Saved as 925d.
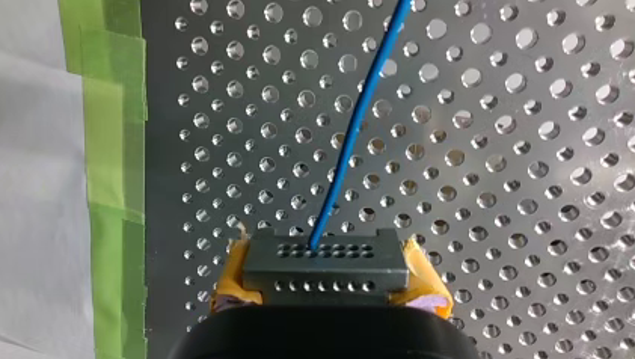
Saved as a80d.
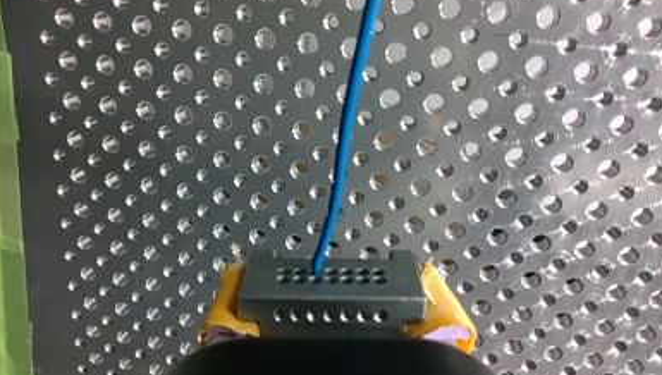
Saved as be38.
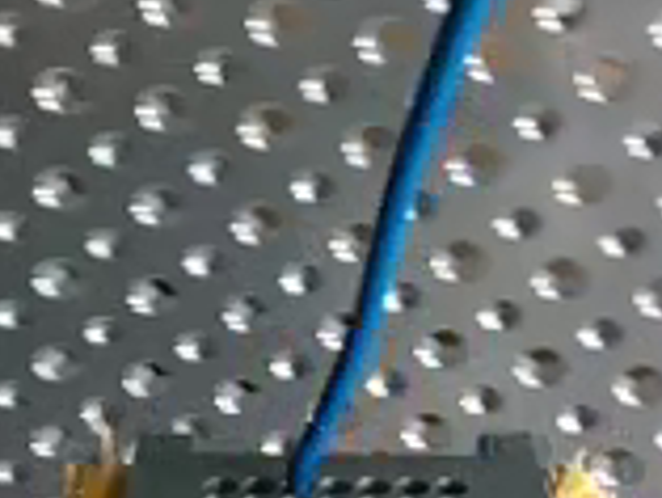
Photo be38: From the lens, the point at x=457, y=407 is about 26.2 centimetres away.
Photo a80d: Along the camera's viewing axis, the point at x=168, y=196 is 27.4 centimetres out.
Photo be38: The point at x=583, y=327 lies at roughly 25.2 centimetres from the camera.
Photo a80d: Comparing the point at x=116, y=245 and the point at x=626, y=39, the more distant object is the point at x=116, y=245.
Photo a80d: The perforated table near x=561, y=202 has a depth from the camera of 24.4 centimetres.
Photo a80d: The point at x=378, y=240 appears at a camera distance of 26.3 centimetres.
